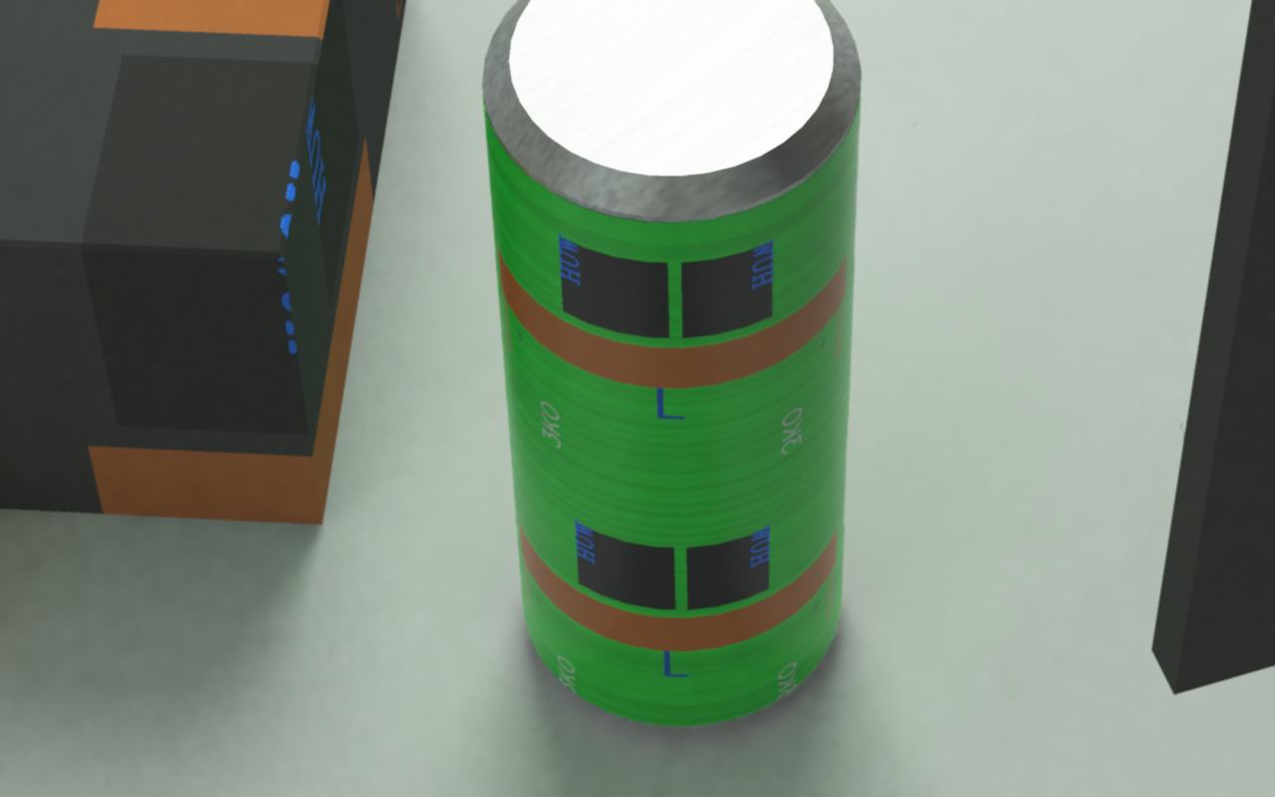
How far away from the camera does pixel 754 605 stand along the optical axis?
579mm

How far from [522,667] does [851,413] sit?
0.252 ft

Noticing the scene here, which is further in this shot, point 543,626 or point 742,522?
point 543,626

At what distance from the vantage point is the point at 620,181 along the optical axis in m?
0.50

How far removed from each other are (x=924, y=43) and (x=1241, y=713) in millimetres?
158

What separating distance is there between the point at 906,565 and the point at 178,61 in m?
0.15

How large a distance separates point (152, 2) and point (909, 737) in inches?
6.82

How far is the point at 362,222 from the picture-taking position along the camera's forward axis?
0.66m

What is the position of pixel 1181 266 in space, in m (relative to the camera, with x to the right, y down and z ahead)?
(0.098, -0.024, 0.666)

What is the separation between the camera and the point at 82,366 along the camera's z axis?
0.60m

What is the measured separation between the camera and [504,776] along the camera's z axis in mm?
602

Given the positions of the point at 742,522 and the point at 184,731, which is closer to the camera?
the point at 742,522

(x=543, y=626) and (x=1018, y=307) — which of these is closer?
(x=543, y=626)

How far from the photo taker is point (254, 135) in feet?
1.95

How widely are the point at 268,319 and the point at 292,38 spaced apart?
4.9 centimetres

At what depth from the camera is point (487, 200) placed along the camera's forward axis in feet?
2.23

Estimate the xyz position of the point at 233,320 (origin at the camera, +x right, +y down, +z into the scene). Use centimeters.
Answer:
(-6.4, -1.2, 59.1)

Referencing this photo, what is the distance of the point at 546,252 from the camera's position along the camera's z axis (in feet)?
1.70

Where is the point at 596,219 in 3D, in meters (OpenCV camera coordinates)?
(-0.006, -0.024, 0.507)

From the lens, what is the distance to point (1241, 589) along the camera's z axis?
0.50 m

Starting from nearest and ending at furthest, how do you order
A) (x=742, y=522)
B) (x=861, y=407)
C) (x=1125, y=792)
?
(x=742, y=522) → (x=1125, y=792) → (x=861, y=407)

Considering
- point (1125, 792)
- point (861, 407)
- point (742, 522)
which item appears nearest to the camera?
point (742, 522)

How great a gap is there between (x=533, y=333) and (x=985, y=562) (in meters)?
0.12
